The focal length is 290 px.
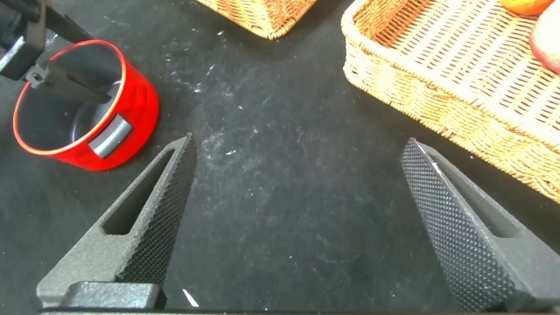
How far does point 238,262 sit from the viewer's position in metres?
0.272

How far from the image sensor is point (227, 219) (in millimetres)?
289

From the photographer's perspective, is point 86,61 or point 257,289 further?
point 86,61

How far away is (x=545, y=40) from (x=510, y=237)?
25.8 centimetres

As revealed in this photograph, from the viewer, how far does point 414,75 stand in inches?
8.78

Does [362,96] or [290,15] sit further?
[290,15]

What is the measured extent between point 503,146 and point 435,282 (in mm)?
119

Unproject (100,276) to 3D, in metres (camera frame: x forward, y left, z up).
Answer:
(0.071, 0.045, -0.029)

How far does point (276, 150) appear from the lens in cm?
30.2

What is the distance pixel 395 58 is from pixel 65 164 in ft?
1.334

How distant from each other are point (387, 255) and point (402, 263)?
14 millimetres

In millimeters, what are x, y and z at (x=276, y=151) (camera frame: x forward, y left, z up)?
(301, 2, 9)

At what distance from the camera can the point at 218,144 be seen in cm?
32.2

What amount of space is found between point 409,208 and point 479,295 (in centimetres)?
18.2

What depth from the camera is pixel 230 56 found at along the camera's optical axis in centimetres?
36.4

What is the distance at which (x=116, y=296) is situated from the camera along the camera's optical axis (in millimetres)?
67

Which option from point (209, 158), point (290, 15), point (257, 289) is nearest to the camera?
point (257, 289)

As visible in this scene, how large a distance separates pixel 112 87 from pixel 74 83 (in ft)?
0.284

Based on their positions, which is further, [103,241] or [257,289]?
[257,289]

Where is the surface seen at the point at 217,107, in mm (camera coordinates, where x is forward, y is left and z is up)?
(340, 73, 64)

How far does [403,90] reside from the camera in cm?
25.2

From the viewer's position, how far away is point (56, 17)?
32.8 centimetres

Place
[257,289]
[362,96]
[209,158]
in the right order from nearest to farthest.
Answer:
[257,289], [362,96], [209,158]
